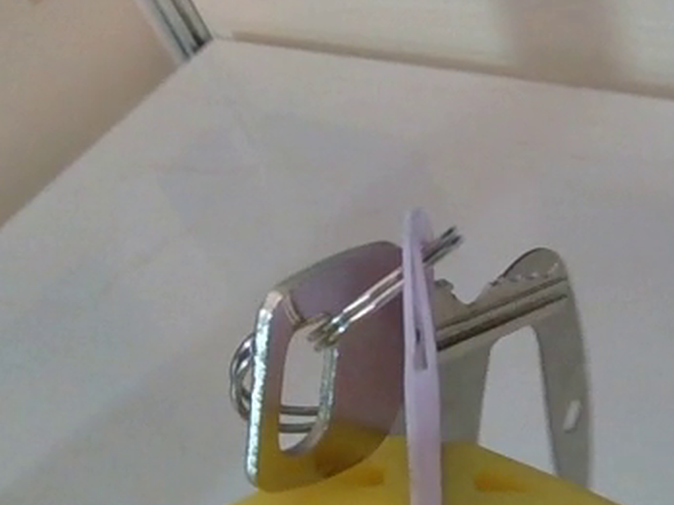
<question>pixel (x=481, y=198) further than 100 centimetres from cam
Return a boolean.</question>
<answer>false</answer>
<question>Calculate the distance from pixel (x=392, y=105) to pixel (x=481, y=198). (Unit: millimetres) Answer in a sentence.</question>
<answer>The Euclidean distance from pixel (x=392, y=105) to pixel (x=481, y=198) measures 151 millimetres.</answer>
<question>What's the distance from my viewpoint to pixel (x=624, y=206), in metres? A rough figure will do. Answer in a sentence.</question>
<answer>The depth of pixel (x=624, y=206) is 0.46 metres.</answer>
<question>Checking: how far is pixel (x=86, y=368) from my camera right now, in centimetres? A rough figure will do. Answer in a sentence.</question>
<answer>Seen from the camera, pixel (x=86, y=368) lies at a depth of 55 centimetres.</answer>
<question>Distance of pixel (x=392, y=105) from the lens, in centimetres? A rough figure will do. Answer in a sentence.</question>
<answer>Pixel (x=392, y=105) appears at a camera distance of 62 centimetres.</answer>
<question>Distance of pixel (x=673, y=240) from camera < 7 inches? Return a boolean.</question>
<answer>false</answer>
